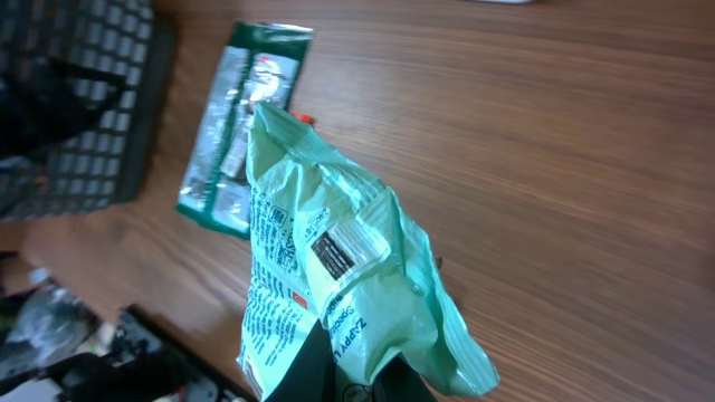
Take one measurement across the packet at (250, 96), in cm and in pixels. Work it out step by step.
True span ≈ 29.4 cm
Edge pixels: (209, 227), (273, 24)
Span in pixels = √((273 − 209)² + (227 − 24)²) = 213 px
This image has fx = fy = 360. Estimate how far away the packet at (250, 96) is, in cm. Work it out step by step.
Distance = focal length × true span / span in pixels = 360 × 29.4 / 213 = 49.7 cm
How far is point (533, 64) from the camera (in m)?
0.349
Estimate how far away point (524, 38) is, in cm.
35.4
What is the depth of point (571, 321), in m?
0.326
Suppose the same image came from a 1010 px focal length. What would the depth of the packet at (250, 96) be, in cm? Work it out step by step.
Distance = focal length × true span / span in pixels = 1010 × 29.4 / 213 = 139.4 cm
